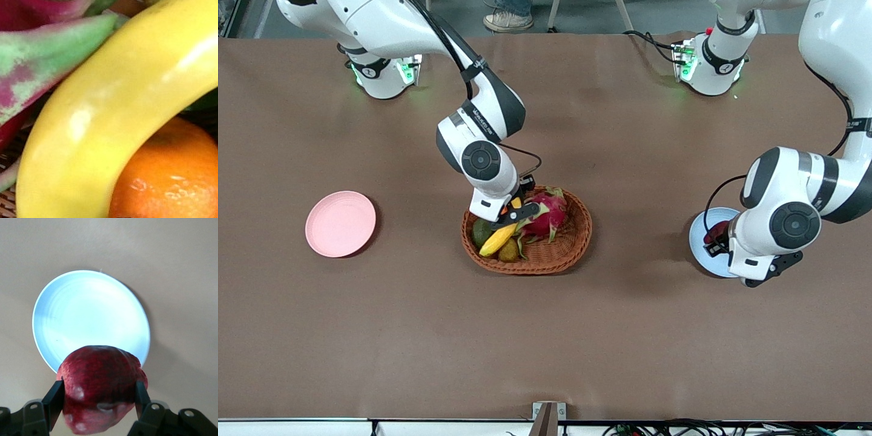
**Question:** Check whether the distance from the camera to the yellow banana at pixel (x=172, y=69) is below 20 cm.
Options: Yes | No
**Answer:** Yes

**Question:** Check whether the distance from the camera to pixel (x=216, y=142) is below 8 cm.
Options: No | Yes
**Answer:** No

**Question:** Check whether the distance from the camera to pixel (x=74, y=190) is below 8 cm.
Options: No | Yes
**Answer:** No

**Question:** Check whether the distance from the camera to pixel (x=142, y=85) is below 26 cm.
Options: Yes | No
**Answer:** Yes

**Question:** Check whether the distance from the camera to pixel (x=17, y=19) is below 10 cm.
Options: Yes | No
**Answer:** No

